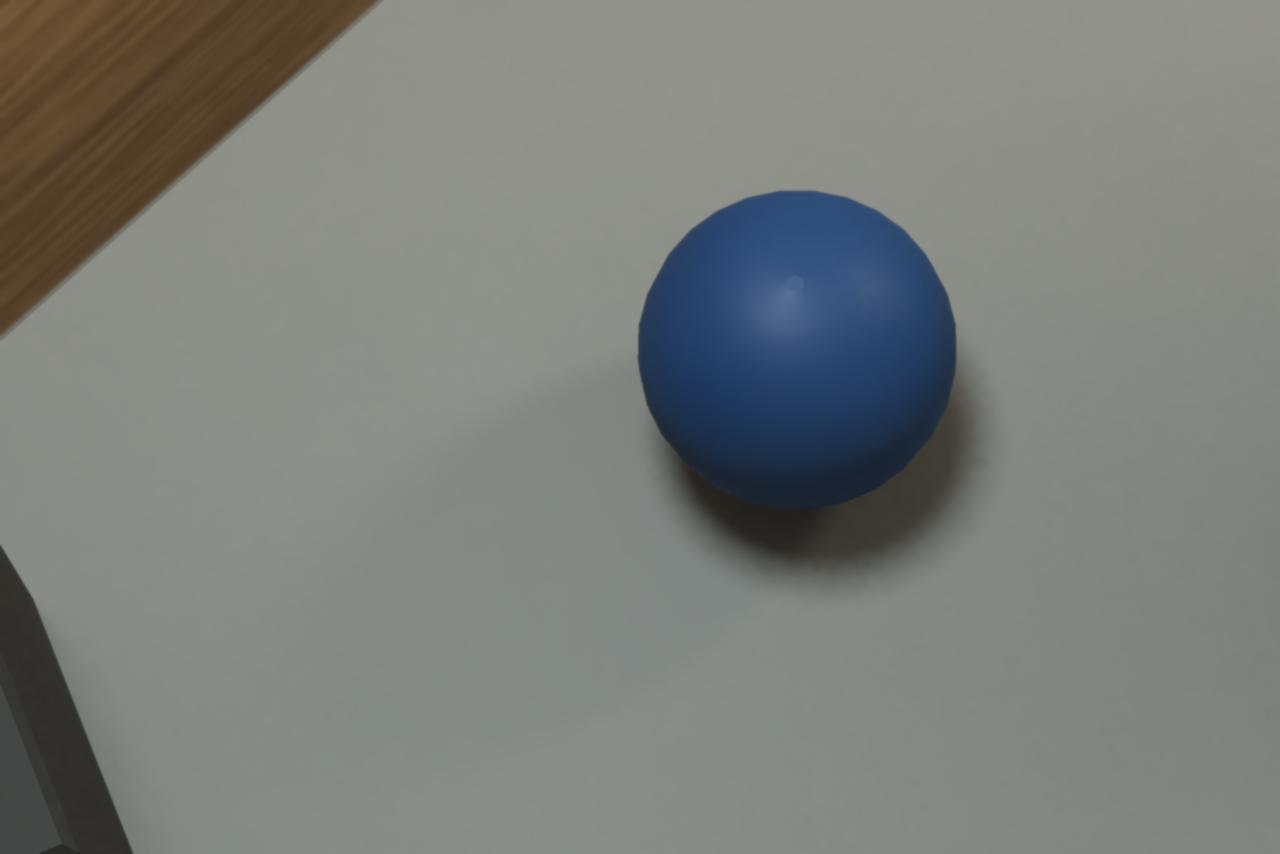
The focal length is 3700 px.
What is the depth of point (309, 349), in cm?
81.6
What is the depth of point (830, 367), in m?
0.74
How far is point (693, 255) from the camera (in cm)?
75.7
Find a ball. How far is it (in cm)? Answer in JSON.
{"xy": [797, 349], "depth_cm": 74.1}
